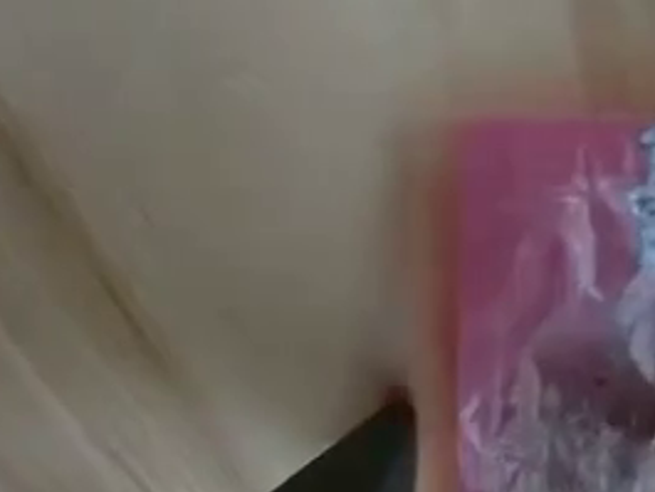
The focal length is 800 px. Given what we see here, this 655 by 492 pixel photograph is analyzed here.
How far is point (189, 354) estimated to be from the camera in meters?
0.098

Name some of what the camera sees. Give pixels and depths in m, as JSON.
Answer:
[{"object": "flat pink shiny candy packet", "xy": [648, 342], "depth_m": 0.102}]

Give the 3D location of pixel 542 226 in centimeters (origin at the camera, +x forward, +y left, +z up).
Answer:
(9.4, -2.6, 0.2)

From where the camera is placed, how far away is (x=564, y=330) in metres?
0.100

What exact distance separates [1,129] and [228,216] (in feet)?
0.074

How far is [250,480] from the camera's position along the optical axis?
10.7 centimetres

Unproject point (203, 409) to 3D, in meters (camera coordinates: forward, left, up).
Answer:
(0.101, 0.014, -0.020)

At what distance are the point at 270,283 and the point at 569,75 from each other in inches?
1.65

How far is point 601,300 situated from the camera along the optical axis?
9.9cm

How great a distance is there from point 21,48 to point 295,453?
2.21 inches

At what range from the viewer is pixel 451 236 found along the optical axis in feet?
0.318

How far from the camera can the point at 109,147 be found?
87 mm

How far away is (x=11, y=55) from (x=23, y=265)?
0.021 meters

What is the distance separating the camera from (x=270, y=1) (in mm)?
84

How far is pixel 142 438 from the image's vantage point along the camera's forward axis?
0.102 m
